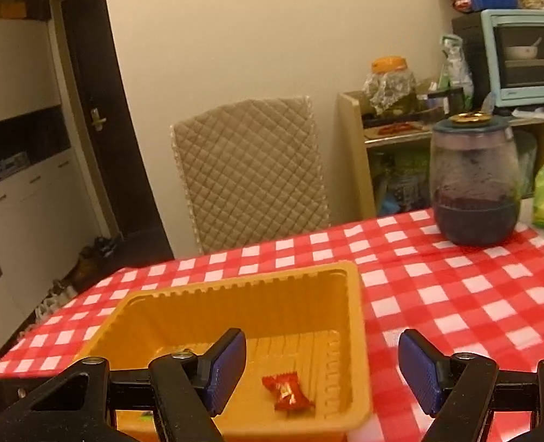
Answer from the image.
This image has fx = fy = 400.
* **estimated 3D distance, the tablecloth near 485,298 to the red candy near 286,391:** 23.5 centimeters
* **the lid near 474,122 → the pale blue toaster oven near 543,57 length:** 84.6 centimeters
* **the red candy near 286,391 z-depth:** 31.8 centimeters
* **dist pixel 237,106 to pixel 407,53:** 61.4 centimeters
* **the tablecloth near 485,298 z-depth:** 38.4 centimeters
* **line length pixel 90,138 to pixel 227,231:** 238.5 centimeters
